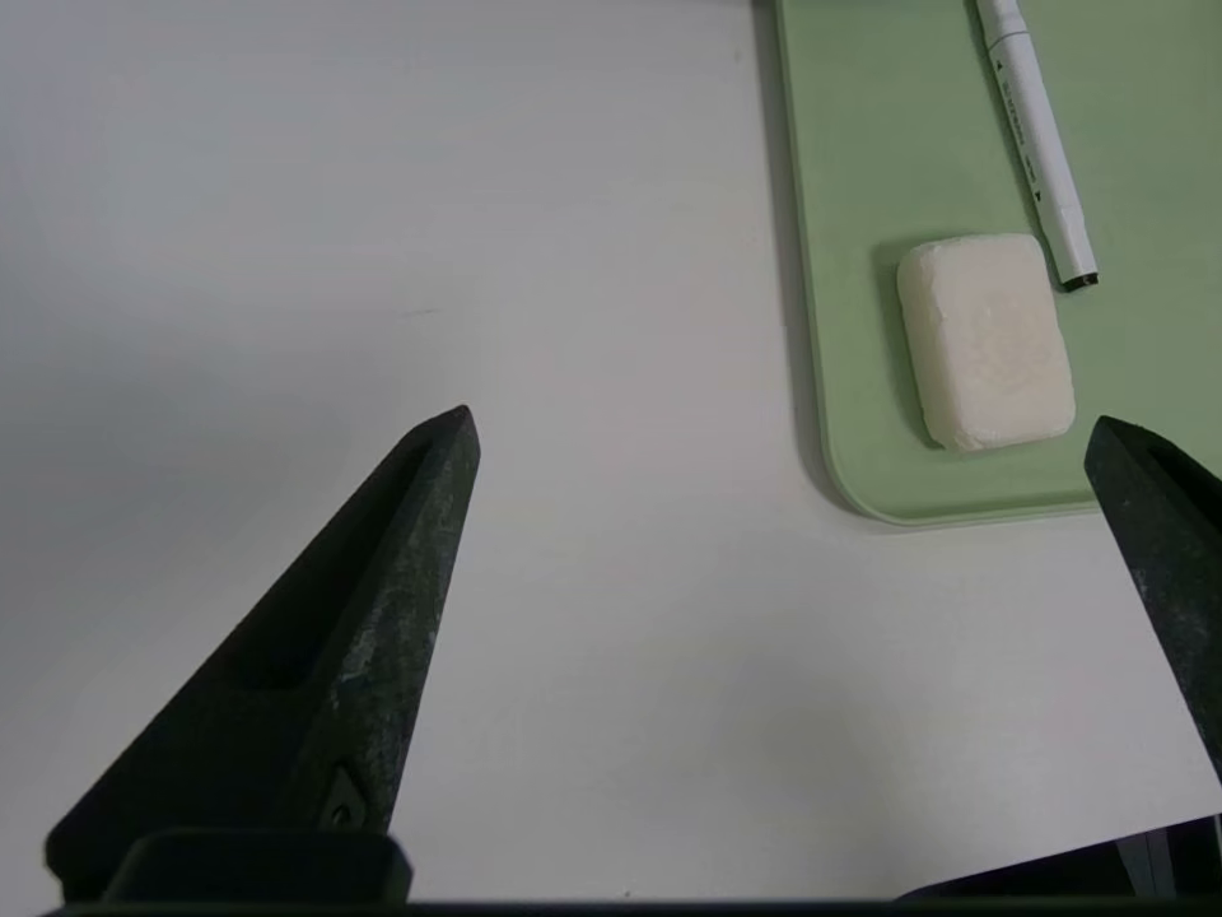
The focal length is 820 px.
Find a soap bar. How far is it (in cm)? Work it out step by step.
Position in the image: (975, 288)
Endpoints: (965, 237), (1006, 444)
Apparent size = sqrt((1006 - 965)**2 + (444 - 237)**2) = 211 px
Actual size ~ 8.4 cm
Depth = focal length * actual size / apparent size = 820 * 8.4 / 211 = 32.6 cm
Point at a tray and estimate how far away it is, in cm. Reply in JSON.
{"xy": [1207, 339], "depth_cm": 38.9}
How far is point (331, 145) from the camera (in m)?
0.293
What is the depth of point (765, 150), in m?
0.339
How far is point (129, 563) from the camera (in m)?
0.261
